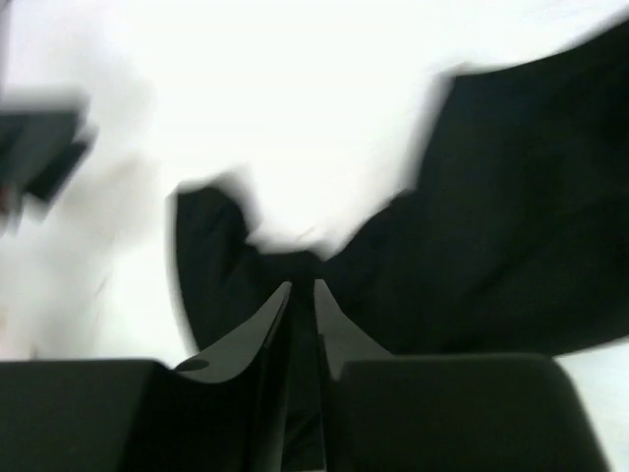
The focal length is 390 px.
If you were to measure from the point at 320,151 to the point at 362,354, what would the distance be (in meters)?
0.221

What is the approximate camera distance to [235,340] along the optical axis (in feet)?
0.298

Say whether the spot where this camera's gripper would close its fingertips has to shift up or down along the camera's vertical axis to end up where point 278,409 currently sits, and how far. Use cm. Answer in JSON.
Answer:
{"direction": "down", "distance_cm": 2.6}

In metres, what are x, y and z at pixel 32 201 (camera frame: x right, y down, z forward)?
(-0.234, -0.032, 0.315)

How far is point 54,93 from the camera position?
0.471 m

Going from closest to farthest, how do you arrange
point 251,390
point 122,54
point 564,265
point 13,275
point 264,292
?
point 251,390, point 564,265, point 264,292, point 122,54, point 13,275

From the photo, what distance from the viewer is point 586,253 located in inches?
7.96

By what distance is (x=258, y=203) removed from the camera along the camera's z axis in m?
0.311

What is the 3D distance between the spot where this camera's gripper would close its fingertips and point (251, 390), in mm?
84

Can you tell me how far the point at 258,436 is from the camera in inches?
2.89

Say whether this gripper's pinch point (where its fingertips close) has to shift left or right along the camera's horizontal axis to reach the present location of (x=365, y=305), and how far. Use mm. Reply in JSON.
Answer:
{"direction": "right", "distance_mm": 38}

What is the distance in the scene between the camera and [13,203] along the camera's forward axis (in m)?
0.261

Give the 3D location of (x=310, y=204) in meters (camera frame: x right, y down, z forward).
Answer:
(-0.005, -0.026, 0.288)

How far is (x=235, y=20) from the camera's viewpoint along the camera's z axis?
0.325 m

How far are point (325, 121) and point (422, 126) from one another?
0.071 m

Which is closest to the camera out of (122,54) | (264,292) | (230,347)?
(230,347)

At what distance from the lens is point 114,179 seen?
408 millimetres

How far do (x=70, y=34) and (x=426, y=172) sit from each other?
0.463 m

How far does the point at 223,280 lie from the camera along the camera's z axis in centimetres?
32.5

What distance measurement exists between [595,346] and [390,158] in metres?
0.157

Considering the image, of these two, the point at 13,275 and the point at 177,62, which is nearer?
the point at 177,62

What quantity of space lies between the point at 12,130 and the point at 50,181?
7.2 cm

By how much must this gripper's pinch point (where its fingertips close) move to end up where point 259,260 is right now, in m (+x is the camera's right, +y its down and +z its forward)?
(-0.040, -0.003, 0.159)

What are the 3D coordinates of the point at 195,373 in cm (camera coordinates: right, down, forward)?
(-2.2, 2.4, 6.9)

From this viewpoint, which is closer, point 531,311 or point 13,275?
point 531,311

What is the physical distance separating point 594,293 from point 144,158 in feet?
1.249
